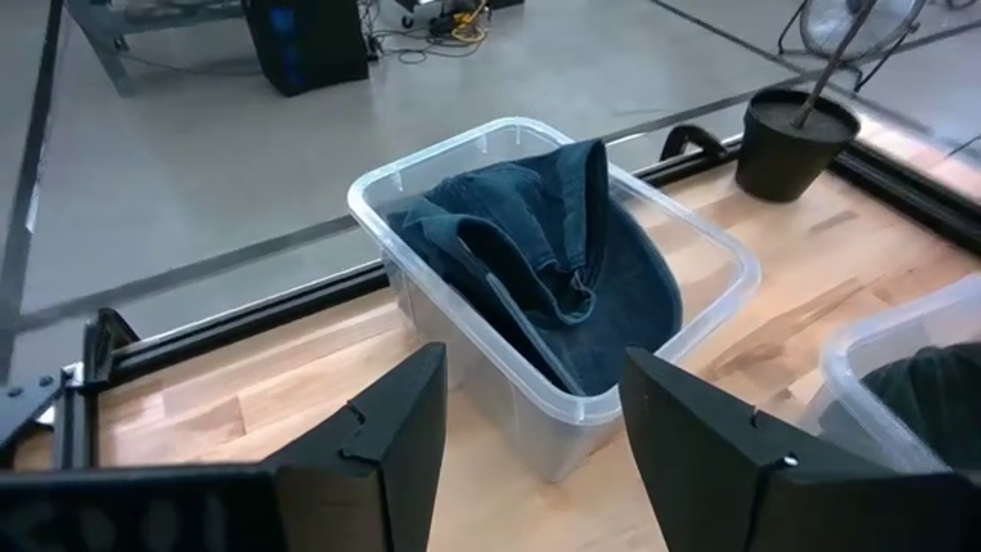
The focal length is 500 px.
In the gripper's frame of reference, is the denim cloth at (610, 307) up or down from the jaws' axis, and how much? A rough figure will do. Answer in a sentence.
The up/down offset of the denim cloth at (610, 307) from the tool axis, in the gripper frame, is 0.09 meters down.

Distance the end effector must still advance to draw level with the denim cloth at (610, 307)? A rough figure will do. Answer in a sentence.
The along-axis distance from the fingertips to the denim cloth at (610, 307) works out to 0.26 meters.

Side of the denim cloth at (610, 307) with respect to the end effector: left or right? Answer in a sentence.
The lateral correction needed for the denim cloth at (610, 307) is to the right.

